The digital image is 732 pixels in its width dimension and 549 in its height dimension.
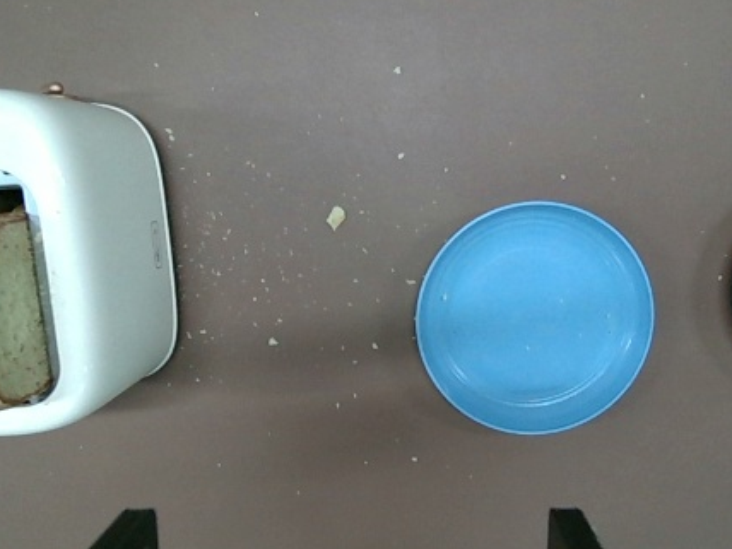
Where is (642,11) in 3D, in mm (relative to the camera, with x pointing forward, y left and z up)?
(533, -228, 217)

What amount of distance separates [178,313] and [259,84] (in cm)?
21.0

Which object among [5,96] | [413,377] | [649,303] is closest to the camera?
[5,96]

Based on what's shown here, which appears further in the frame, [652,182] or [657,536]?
[657,536]

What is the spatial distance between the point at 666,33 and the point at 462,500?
1.448 feet

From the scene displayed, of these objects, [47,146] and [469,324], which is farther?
[469,324]

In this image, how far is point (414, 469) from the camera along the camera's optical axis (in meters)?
0.60

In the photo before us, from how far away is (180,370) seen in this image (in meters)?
0.60

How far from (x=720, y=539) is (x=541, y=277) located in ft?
0.99

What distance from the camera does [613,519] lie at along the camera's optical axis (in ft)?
1.95

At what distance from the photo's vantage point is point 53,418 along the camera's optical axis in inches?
17.21

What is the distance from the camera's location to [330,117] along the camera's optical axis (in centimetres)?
55.9

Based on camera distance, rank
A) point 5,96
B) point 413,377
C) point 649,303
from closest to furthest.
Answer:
1. point 5,96
2. point 649,303
3. point 413,377

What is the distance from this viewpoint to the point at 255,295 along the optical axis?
58.5cm

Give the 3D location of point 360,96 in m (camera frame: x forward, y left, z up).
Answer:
(0.555, 0.005, 0.149)

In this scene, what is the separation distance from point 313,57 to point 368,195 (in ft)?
0.40

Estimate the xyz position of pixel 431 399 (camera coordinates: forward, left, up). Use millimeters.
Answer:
(589, -59, -111)

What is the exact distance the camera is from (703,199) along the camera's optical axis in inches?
21.70

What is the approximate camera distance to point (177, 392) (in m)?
0.60

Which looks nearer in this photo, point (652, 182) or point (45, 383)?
point (45, 383)

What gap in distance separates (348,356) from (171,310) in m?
0.15

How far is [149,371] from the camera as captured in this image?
0.56 metres

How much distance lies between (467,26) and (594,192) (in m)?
0.17
